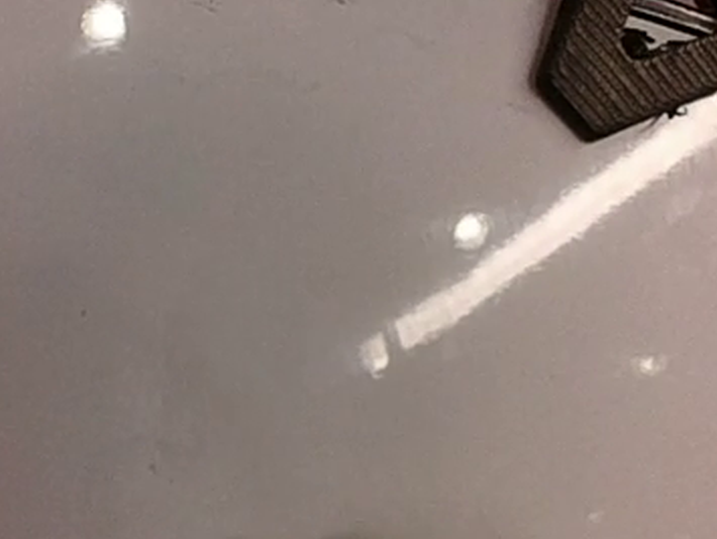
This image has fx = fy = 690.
1. The spot at pixel (172,402) from the spot at pixel (174,511), distance? Answer in inches.
~0.6 inches
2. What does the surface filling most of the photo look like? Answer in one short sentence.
It is a smooth, glossy grey surface with bright light reflections on it.
3. In three-dimensional space, how far apart are the spot @ (97,257) and the spot at pixel (588,63)? Answer in inches.
~3.2 inches
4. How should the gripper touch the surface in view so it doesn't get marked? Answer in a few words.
Lightly, without scraping it
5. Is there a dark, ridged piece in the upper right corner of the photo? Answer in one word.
Yes
